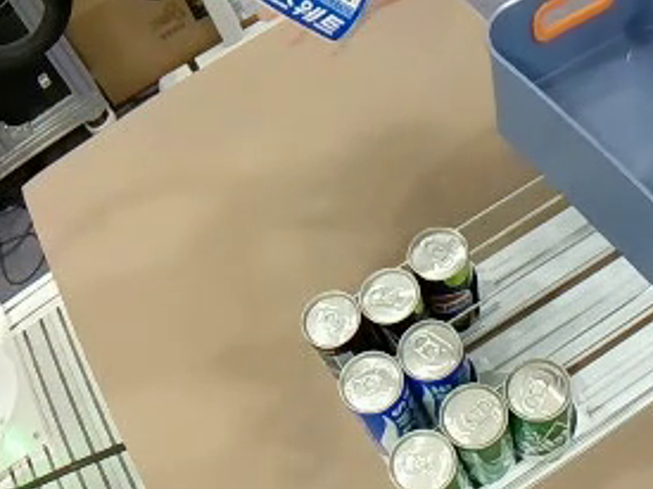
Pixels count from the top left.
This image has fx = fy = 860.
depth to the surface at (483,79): 95.9 cm
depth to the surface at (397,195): 91.0 cm
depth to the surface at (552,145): 55.8 cm
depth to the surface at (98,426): 102.9 cm
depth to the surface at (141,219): 98.7 cm
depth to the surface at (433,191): 90.1 cm
